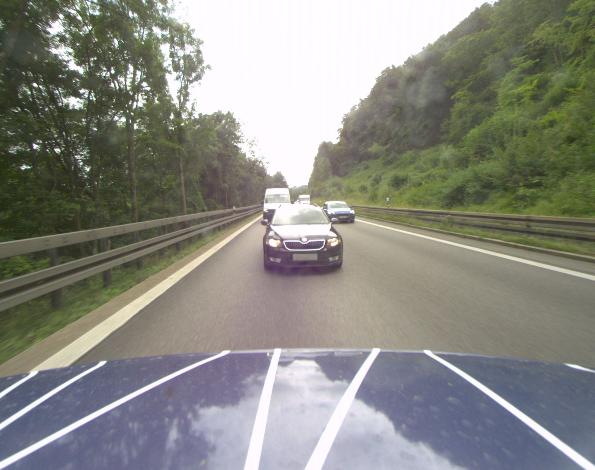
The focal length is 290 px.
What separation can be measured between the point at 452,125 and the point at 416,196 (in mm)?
65394

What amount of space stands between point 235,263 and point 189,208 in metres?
17.2

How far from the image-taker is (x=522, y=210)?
12977mm

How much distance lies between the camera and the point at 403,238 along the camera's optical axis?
12.1m

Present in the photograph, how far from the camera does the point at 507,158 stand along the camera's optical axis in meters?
15.1

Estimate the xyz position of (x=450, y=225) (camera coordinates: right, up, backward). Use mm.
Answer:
(6131, 430, -12416)

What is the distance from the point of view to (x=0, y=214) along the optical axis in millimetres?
9871

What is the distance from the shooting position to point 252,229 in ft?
56.8

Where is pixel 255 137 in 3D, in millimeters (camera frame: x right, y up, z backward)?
(-8140, 18238, -52522)

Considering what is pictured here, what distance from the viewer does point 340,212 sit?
67.3 feet

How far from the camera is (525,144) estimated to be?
47.0 feet

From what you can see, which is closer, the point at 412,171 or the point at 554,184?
the point at 554,184

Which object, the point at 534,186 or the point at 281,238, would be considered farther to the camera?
the point at 534,186

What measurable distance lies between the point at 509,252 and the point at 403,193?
866 inches

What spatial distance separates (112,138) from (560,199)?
2018 cm

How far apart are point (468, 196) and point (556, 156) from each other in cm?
466

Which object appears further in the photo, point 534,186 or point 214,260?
point 534,186

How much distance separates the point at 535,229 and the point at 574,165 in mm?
7058

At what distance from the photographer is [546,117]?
24115 mm

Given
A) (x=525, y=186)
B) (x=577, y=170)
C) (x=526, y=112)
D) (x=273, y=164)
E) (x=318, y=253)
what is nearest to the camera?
(x=318, y=253)

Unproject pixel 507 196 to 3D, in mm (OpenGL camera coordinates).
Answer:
(10084, 1953, -14796)

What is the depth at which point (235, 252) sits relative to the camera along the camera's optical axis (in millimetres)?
9617

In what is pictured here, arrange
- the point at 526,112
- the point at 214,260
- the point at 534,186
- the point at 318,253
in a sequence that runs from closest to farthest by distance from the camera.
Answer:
1. the point at 318,253
2. the point at 214,260
3. the point at 534,186
4. the point at 526,112
